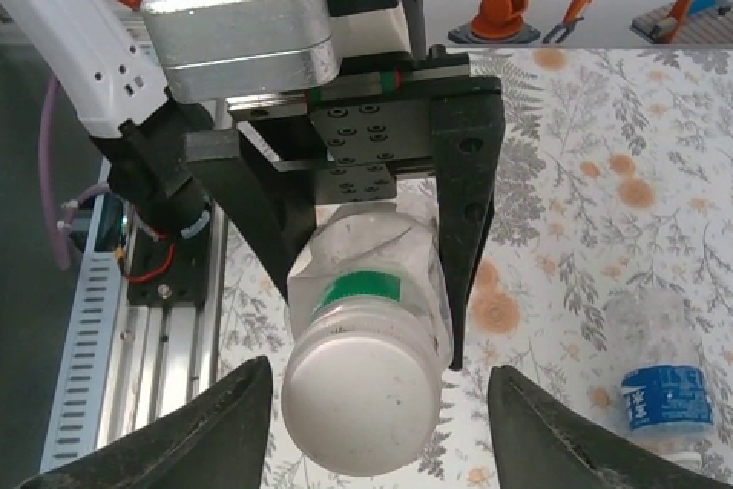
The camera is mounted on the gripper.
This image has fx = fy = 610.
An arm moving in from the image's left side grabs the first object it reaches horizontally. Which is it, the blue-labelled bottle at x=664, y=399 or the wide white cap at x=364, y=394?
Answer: the wide white cap
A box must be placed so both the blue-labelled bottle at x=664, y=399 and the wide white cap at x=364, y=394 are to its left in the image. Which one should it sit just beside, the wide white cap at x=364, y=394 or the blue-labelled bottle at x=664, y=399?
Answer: the blue-labelled bottle
